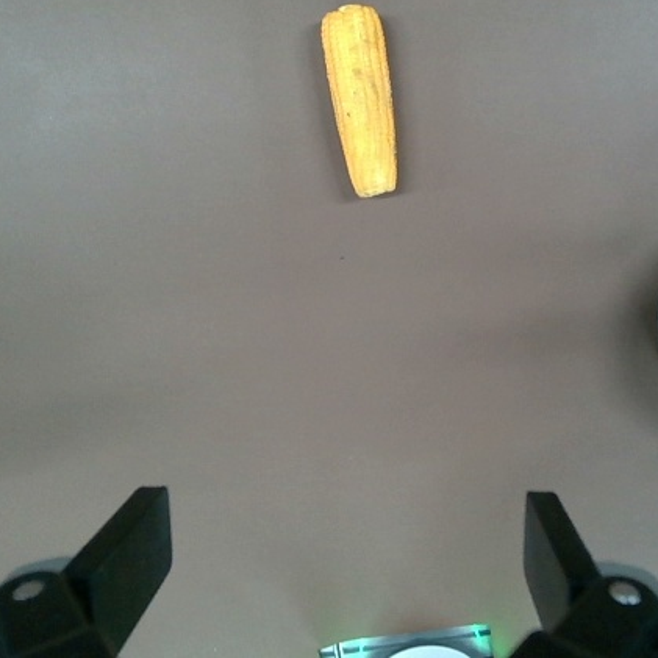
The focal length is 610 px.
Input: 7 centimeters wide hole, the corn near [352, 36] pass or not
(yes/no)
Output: yes
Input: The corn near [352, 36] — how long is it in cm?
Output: ~15.5 centimeters
